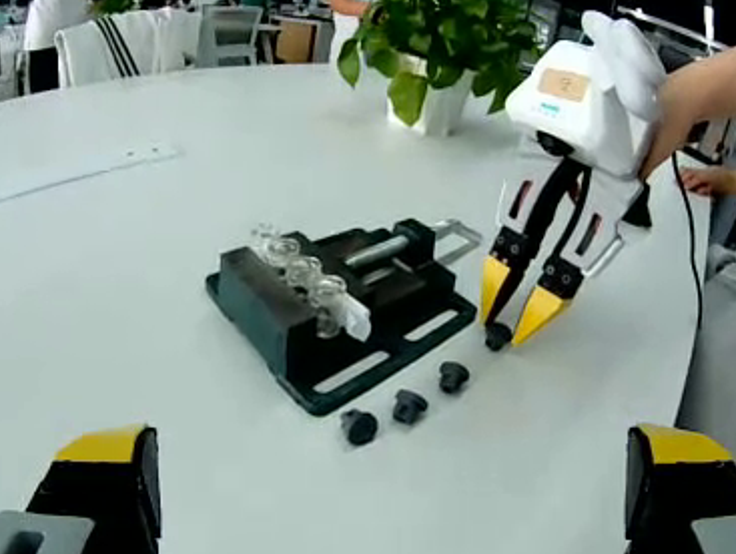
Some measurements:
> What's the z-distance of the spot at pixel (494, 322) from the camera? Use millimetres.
284 millimetres
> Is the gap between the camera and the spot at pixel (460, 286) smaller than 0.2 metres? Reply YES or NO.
NO
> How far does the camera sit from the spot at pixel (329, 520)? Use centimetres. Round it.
17 centimetres
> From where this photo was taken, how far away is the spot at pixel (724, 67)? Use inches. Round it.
7 inches
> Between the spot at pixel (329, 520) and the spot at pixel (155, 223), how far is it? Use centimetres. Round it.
29 centimetres
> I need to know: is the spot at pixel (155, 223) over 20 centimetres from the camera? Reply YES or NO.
YES
